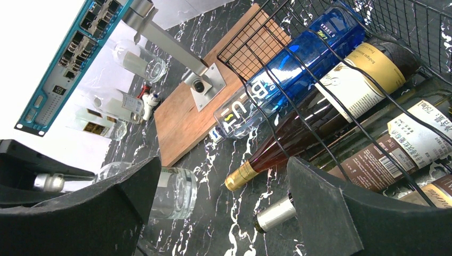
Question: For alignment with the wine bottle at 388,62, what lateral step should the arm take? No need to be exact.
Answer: Right 0.20 m

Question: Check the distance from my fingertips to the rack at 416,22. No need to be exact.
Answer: 0.37 m

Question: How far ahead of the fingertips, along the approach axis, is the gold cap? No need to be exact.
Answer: 0.11 m

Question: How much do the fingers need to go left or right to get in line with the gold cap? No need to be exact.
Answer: Right 0.02 m

